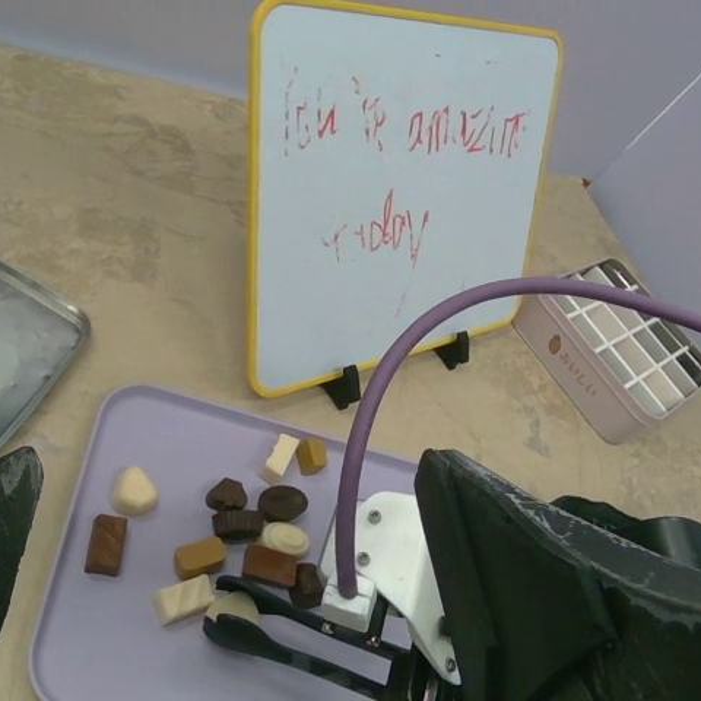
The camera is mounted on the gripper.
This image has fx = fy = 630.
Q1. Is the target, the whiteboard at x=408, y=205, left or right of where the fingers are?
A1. right

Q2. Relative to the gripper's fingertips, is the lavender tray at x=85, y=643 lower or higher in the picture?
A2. lower

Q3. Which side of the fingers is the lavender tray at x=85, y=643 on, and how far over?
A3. 10.3 cm to the left

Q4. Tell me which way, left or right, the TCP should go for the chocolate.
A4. left

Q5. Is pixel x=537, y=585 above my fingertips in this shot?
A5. no

